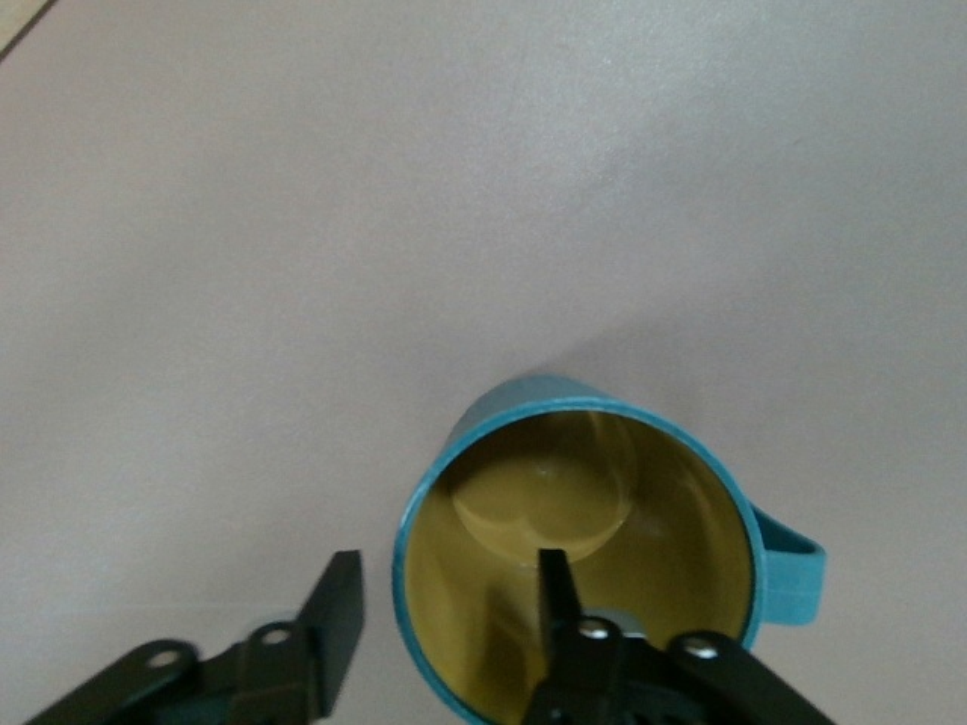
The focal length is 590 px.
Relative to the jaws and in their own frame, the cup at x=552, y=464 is four centimetres right, two centimetres up and five centimetres forward.
